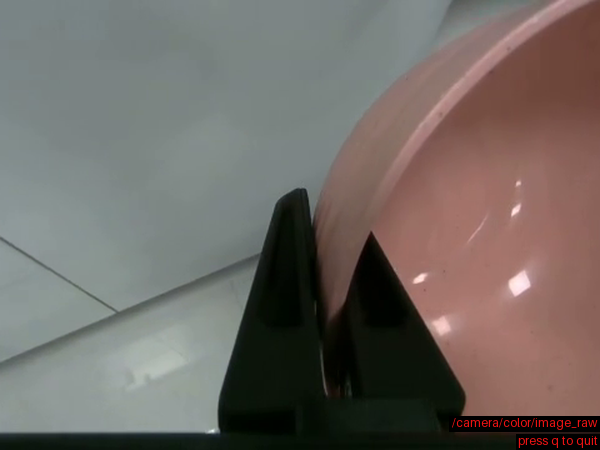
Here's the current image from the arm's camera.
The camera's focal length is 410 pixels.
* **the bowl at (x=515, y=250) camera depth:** 174 mm.
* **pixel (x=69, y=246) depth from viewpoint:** 336 mm.
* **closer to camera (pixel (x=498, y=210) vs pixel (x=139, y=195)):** Pixel (x=498, y=210).
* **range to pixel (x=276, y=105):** 310 mm.
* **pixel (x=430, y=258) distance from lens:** 170 mm.
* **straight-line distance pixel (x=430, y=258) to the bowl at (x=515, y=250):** 37 mm.
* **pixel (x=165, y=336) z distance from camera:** 656 mm.
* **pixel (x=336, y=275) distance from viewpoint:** 89 mm.
